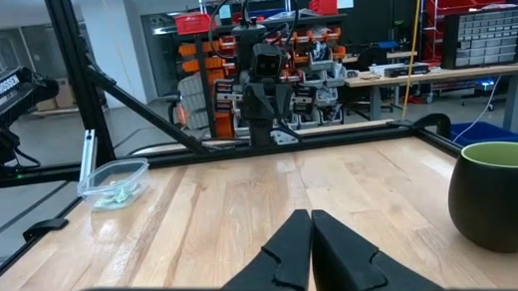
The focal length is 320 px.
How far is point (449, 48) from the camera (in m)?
2.24
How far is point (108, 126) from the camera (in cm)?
71.2
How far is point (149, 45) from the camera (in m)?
4.61
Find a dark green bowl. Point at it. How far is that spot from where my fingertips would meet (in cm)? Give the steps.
Where the fingertips would meet: at (304, 221), depth ≈ 10.9 cm
Dark green bowl: at (504, 195), depth ≈ 32.1 cm
Ahead = object depth − fingertip depth = 32.1 − 10.9 = 21.2 cm
Right of the fingertips ≈ 22.1 cm
Down from the fingertips ≈ 1.1 cm
Distance = √(ahead² + right² + down²) = √(21.2² + 22.1² + 1.1²) = 30.6 cm
